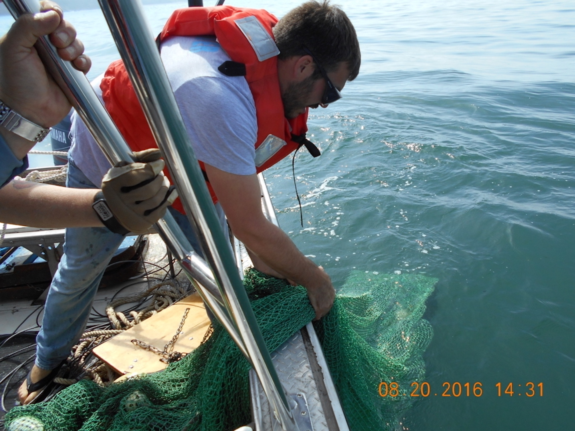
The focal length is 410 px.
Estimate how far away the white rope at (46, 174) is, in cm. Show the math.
Endpoints: (24, 179), (67, 172)
True span: about 32.8 cm
Apparent span = sqrt((67 - 24)^2 + (179 - 172)^2) = 44 px
Depth = focal length * true span / apparent span = 410 * 32.8 / 44 = 305.6 cm
